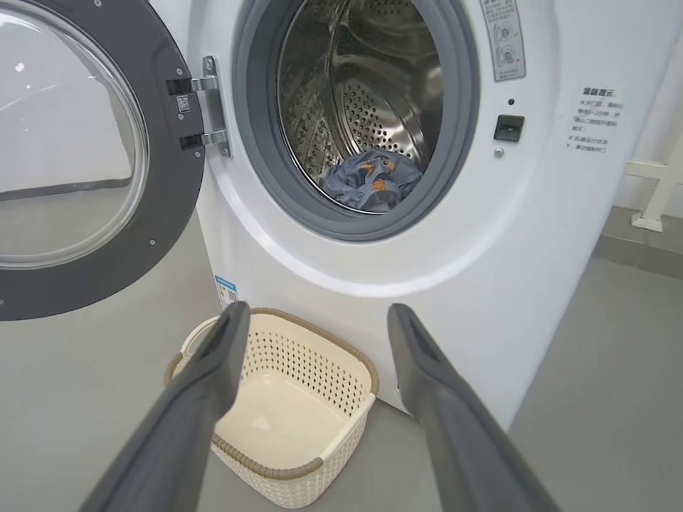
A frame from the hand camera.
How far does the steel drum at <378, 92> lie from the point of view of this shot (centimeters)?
70.3
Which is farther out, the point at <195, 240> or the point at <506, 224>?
point at <195, 240>
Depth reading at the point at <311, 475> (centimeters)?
35.6
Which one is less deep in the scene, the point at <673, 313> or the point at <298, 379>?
point at <298, 379>
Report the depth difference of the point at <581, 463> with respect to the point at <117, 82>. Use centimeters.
13.0
